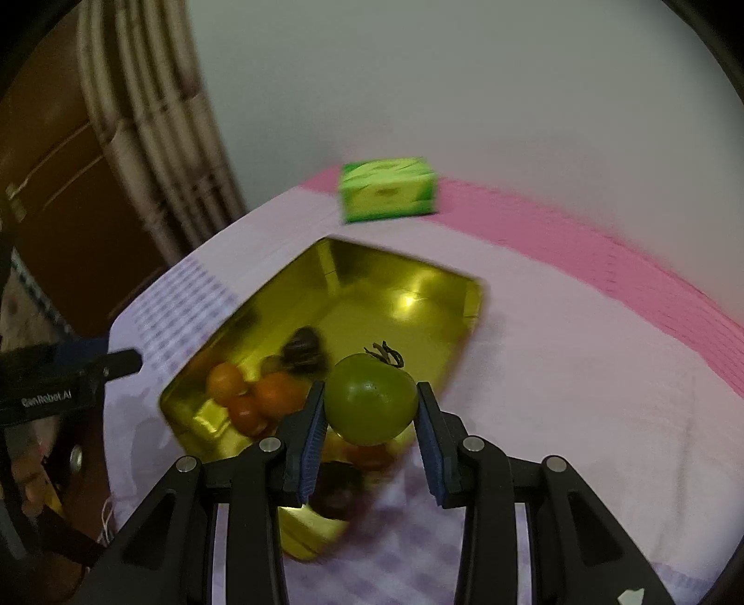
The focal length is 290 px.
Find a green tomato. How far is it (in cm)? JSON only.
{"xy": [371, 404], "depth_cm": 9.6}
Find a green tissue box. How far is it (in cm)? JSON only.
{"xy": [388, 191], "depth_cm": 35.6}
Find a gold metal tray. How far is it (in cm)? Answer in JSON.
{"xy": [372, 289], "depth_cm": 29.3}
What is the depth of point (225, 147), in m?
0.880
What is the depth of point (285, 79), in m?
0.500
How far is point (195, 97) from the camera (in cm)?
67.4
